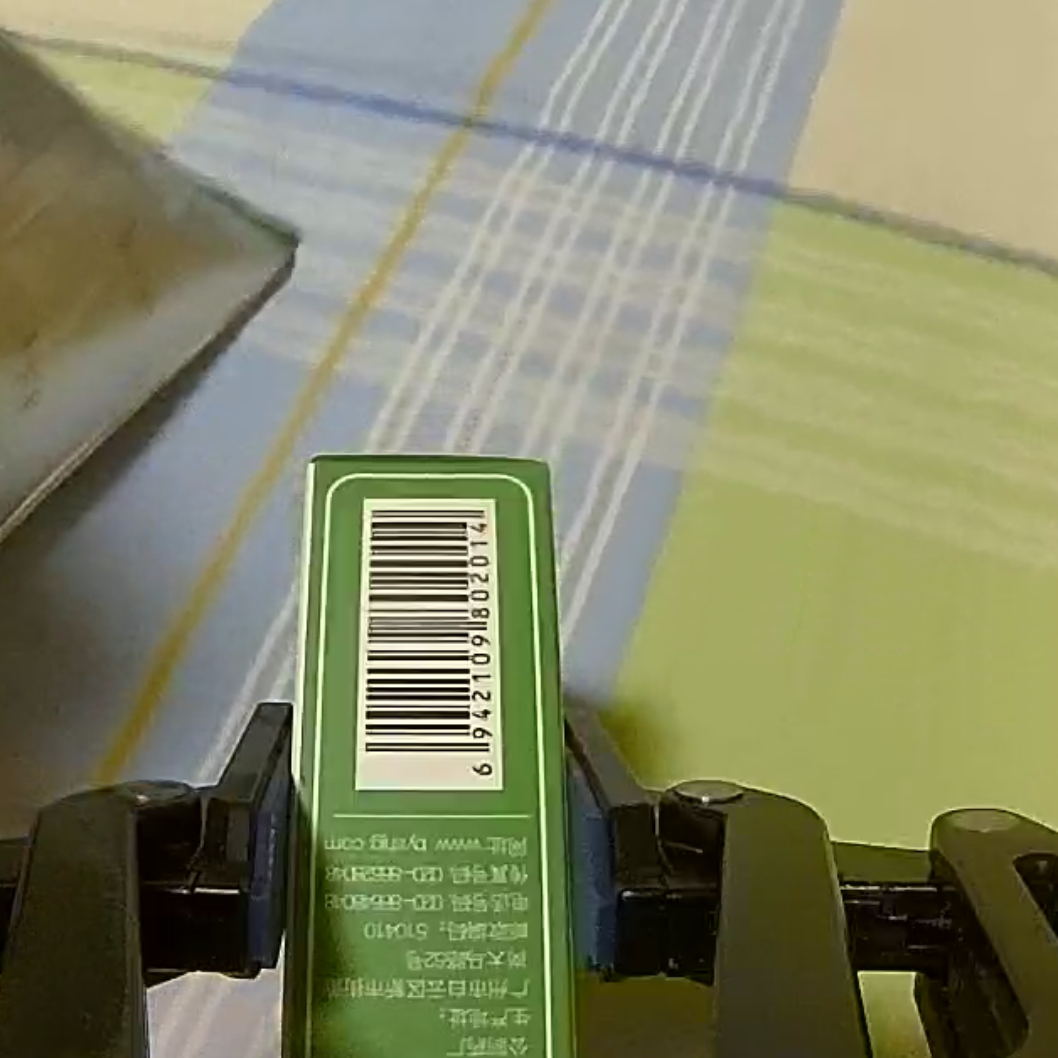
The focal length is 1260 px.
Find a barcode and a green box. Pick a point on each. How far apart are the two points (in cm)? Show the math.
Barcode: pixel (430, 620), depth ≈ 12.5 cm
Green box: pixel (430, 733), depth ≈ 11.8 cm
Offset in the image plane ≈ 1.0 cm
Depth offset = 12.5 - 11.8 = 0.7 cm
Distance = sqrt(offset in the image plane^2 + depth offset^2) = sqrt(1.0^2 + 0.7^2) = 1.2 cm
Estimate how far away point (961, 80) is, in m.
0.28
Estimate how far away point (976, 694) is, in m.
0.19
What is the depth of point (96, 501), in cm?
23.4
